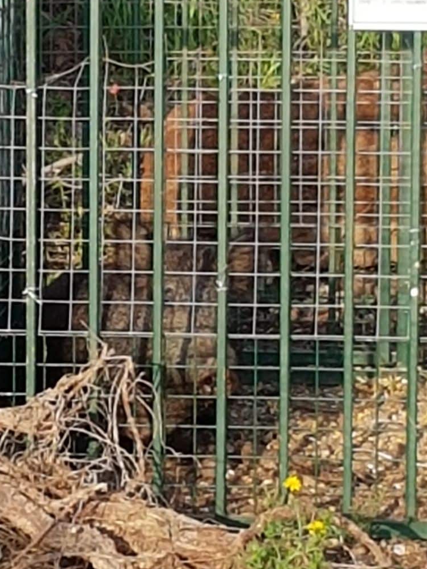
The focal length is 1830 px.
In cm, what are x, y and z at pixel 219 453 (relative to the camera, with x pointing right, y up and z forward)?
(2, -52, 566)

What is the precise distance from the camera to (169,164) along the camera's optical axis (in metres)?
8.30

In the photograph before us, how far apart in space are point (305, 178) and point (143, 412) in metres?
1.75

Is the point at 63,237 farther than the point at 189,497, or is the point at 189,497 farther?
the point at 63,237

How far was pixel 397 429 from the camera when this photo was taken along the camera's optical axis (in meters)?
7.09

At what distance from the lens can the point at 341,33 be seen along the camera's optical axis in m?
8.61

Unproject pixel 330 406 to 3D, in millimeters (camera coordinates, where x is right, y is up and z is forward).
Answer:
(472, -490, 7356)

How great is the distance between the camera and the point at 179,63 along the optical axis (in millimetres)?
7984

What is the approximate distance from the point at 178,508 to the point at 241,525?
0.26 metres

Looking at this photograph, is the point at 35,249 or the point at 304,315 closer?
the point at 35,249

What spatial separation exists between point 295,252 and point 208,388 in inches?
82.0

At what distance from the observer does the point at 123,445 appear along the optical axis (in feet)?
20.5

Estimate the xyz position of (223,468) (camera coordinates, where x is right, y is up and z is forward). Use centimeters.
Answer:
(3, -58, 569)

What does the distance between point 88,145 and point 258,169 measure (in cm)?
98

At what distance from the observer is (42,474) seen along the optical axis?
5.23m

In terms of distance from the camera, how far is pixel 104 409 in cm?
562

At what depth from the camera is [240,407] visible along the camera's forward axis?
7445 mm

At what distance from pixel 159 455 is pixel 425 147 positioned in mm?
2822

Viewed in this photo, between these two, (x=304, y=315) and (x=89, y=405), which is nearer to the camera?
(x=89, y=405)

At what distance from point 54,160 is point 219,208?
7.06 feet

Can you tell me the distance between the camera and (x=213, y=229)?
772 cm
